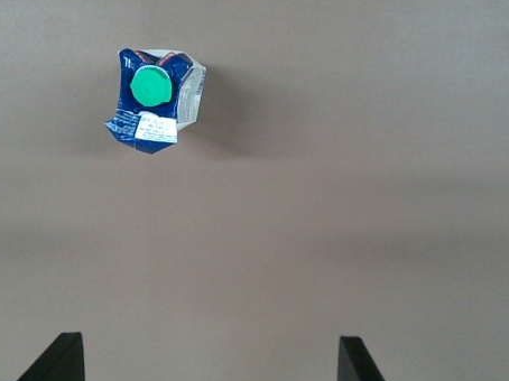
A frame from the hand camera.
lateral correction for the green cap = left
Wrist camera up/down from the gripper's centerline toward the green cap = up
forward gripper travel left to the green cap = 20.6 centimetres
